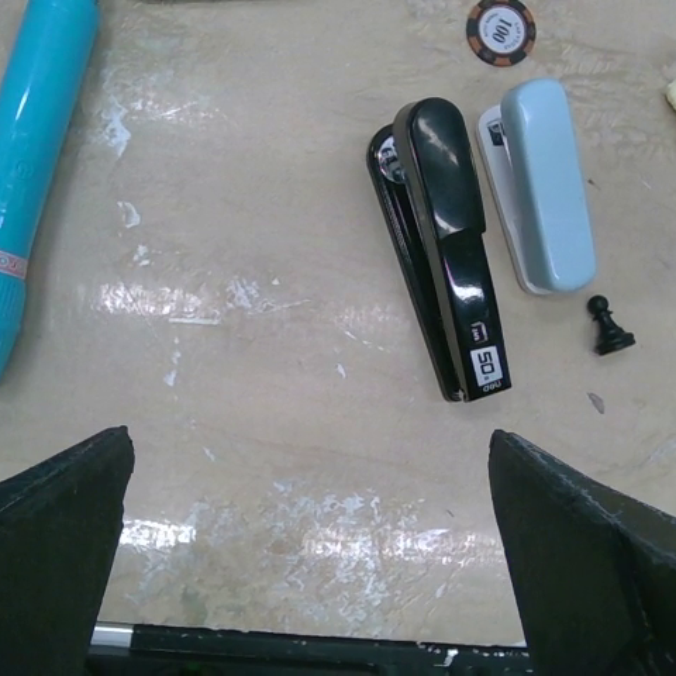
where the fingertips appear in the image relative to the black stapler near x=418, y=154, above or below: below
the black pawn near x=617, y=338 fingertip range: 0.24 m
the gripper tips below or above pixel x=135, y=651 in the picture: above
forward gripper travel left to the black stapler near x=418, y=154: 0.16 m
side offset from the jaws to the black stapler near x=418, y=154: right: 0.04 m
